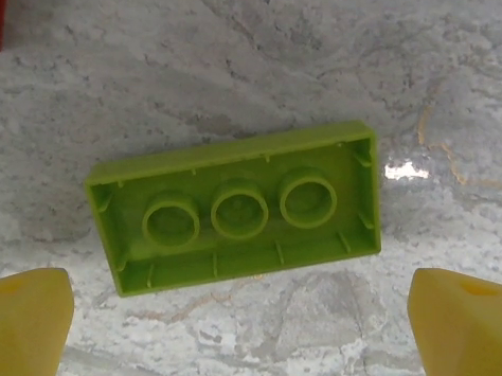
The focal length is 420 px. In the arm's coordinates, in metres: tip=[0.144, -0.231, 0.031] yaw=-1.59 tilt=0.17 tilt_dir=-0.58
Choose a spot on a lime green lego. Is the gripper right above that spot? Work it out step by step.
Lime green lego: pixel (234, 207)
Spot straight below the gripper: (235, 261)
Error right in the image ≈ 0.000 m
Error up in the image ≈ 0.014 m
Image right, in the arm's axes = (cos(yaw), sin(yaw)) = (cos(-1.59), sin(-1.59)) = (-0.019, -1.000)
Image up, in the arm's axes = (-sin(yaw), cos(yaw)) = (1.000, -0.019)
Move = error right × image right + error up × image up = 0.000 × (-0.019, -1.000) + 0.014 × (1.000, -0.019) = (0.014, 0.000) m
New position = tip + move = (0.144, -0.231) + (0.014, 0.000) = (0.158, -0.231) m
Distance to move = √(0.014² + 0.000²) = 0.014 m
Lined up (within 0.02 m)? 0.014 < 0.02, so yes
